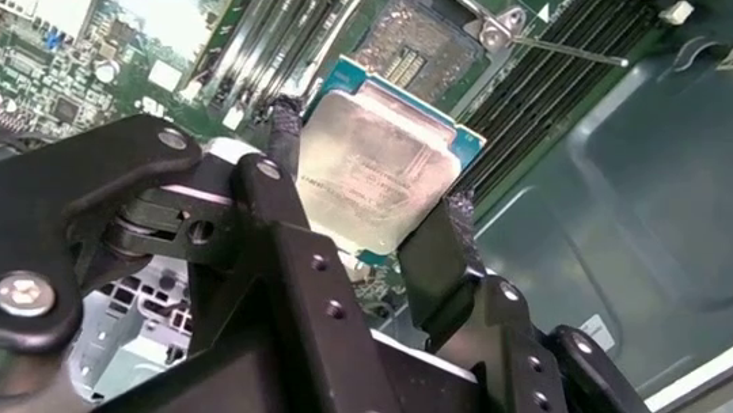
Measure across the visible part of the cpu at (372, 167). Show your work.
Actual size ≈ 4.1 cm
Opposite edges: (305, 127), (433, 204)
Apparent size = √((433 - 305)² + (204 - 127)²) = 149 px
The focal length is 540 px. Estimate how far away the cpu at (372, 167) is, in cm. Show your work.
Depth = focal length · actual size / apparent size = 540 · 4.1 / 149 = 14.9 cm
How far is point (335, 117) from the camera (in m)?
0.134
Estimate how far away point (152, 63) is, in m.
0.261
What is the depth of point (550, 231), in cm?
25.6
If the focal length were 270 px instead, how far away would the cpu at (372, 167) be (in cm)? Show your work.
Depth = focal length · actual size / apparent size = 270 · 4.1 / 149 = 7.4 cm
